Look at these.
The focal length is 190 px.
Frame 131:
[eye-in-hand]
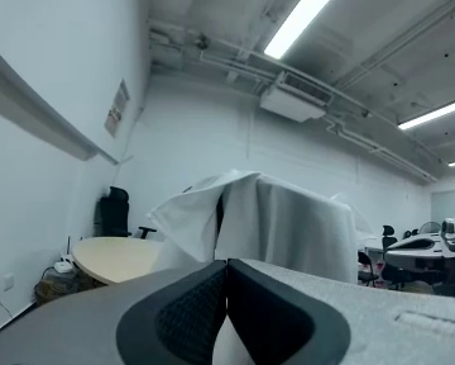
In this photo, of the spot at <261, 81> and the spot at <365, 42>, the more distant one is the spot at <261, 81>.
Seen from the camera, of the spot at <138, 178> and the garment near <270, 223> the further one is the spot at <138, 178>.
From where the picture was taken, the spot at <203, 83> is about 2.85 m away.
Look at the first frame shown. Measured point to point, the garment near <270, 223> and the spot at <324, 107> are 3.12 m apart.
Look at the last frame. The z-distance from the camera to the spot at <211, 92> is 2.88 m.
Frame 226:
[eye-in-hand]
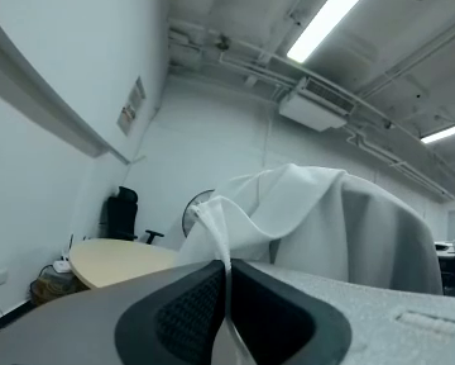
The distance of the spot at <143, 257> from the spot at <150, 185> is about 1.37 m.
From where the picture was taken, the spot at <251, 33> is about 1.96 m away.
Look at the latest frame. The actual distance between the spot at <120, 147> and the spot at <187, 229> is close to 1.17 m.
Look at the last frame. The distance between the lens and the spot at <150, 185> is 2.40 m.
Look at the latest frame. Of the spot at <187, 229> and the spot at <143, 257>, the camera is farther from the spot at <187, 229>.
